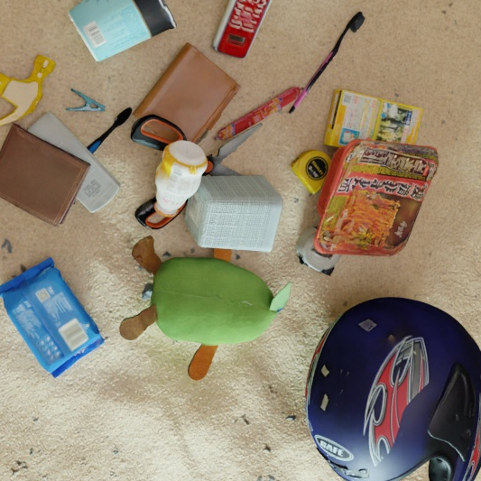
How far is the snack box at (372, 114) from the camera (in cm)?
126.3
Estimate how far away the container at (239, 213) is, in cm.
117.6
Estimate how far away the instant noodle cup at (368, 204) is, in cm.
122.3
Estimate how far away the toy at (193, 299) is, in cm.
119.6
